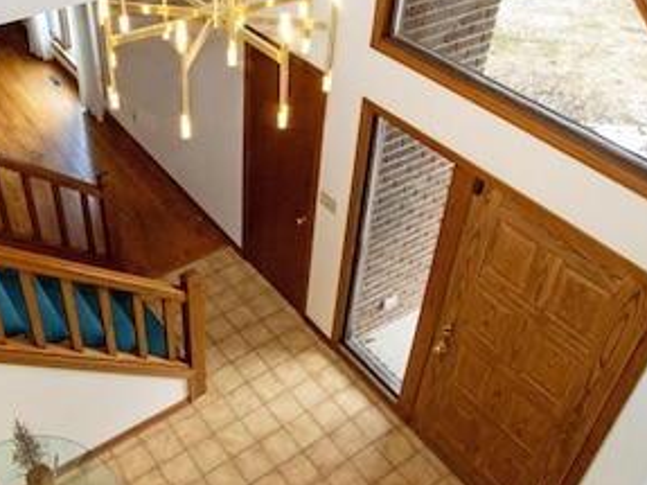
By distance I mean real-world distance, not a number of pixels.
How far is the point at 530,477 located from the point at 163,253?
9.67 feet

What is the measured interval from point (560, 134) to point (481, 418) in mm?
1685

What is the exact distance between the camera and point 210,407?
4.25 meters

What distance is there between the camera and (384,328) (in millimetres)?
4780

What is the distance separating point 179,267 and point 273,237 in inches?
34.8

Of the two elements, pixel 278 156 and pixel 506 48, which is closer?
pixel 506 48

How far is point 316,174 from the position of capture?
4060 mm

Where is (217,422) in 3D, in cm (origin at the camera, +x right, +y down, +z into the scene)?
(-65, 106, 418)

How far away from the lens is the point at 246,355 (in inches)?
181

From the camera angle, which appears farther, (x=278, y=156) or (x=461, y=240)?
(x=278, y=156)

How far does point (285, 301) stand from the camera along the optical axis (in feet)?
16.2

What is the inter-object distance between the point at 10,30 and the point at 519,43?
704cm

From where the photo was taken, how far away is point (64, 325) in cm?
348

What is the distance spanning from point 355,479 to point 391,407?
528 mm

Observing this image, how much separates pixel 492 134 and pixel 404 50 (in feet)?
1.89

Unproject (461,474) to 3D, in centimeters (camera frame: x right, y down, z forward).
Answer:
(72, 125, 408)

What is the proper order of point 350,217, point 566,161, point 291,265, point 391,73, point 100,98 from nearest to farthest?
point 566,161
point 391,73
point 350,217
point 291,265
point 100,98

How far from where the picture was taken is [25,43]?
300 inches

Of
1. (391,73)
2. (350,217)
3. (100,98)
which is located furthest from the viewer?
(100,98)

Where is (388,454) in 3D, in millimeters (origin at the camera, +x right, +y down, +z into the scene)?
(343, 1188, 4173)

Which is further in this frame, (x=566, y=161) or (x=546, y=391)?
(x=546, y=391)

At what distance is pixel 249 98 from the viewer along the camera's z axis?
438 centimetres

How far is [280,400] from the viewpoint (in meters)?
4.36
